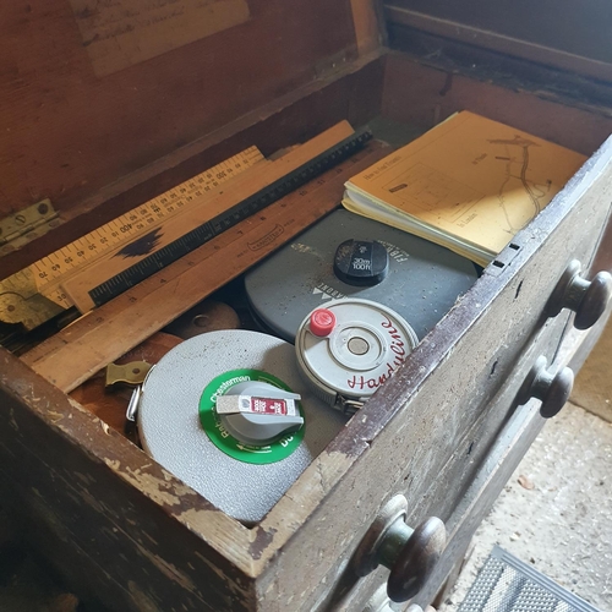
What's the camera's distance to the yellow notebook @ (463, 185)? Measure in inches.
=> 27.3
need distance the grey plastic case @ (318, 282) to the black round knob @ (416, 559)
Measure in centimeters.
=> 20.9
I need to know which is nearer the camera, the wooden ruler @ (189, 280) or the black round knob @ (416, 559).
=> black round knob
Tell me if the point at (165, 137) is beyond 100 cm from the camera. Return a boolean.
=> false
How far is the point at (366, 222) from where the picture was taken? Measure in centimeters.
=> 67.4
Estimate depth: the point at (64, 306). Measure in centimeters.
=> 59.0
